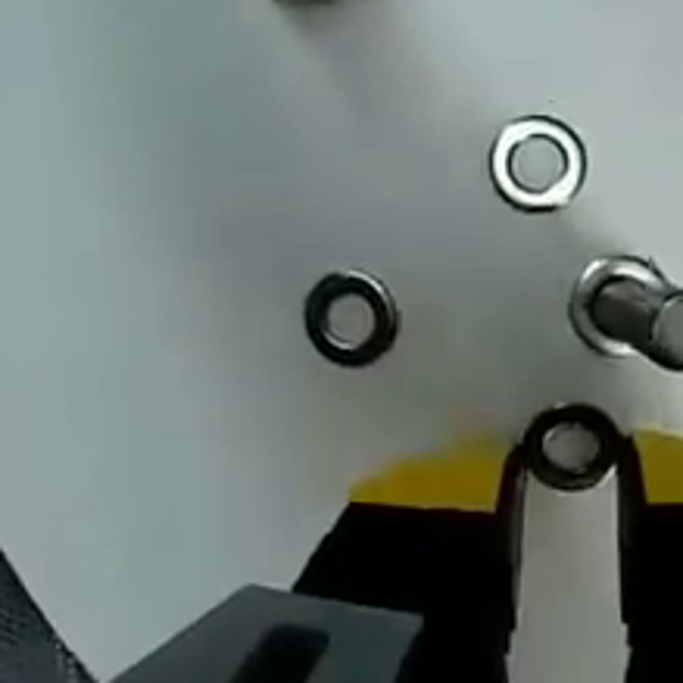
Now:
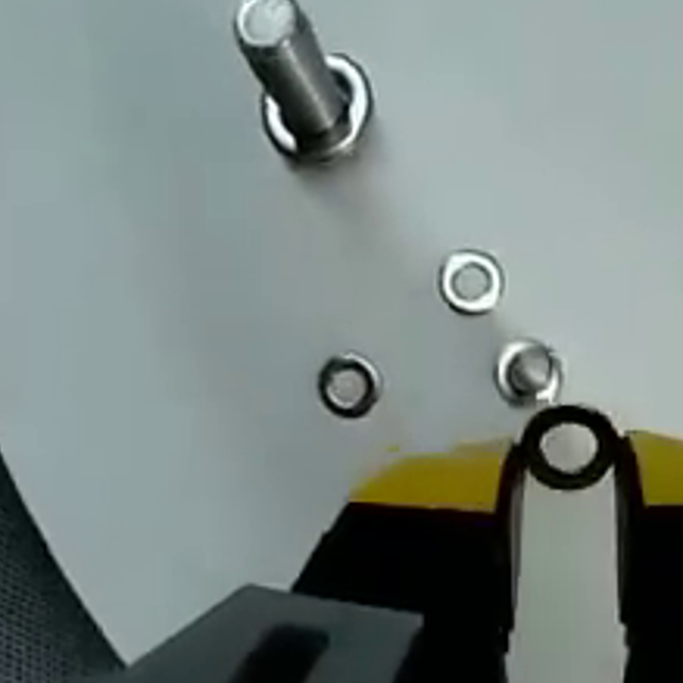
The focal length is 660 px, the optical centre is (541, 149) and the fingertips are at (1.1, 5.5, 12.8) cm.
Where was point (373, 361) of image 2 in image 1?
[384, 281]
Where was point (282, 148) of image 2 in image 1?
out of view
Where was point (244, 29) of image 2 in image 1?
out of view
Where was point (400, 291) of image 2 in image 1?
[431, 180]
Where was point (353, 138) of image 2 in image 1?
out of view
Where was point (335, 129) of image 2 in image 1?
out of view
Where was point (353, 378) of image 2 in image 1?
[359, 308]
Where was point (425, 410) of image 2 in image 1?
[461, 355]
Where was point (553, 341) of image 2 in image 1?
[652, 254]
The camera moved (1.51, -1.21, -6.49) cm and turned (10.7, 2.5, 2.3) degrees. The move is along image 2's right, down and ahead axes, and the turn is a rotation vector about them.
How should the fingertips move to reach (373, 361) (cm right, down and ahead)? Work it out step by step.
Same point in image 1: (384, 281)
Lens distortion: too large to triangulate
Estimated depth ≈ 18.6 cm
Right of the camera ≈ -5.0 cm
Down from the camera ≈ 6.3 cm
Offset = (right, down, depth) - fingertips = (-5.0, 6.3, 18.6) - (1.1, 5.5, 12.8) = (-6.1, 0.8, 5.8) cm
Between the fingers? no
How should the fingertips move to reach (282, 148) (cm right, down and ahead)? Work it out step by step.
Same point in image 1: out of view, so can't triangulate
Estimated depth ≈ 19.5 cm
Right of the camera ≈ -8.1 cm
Down from the camera ≈ -0.1 cm
Offset = (right, down, depth) - fingertips = (-8.1, -0.1, 19.5) - (1.1, 5.5, 12.8) = (-9.2, -5.6, 6.7) cm
Between the fingers? no
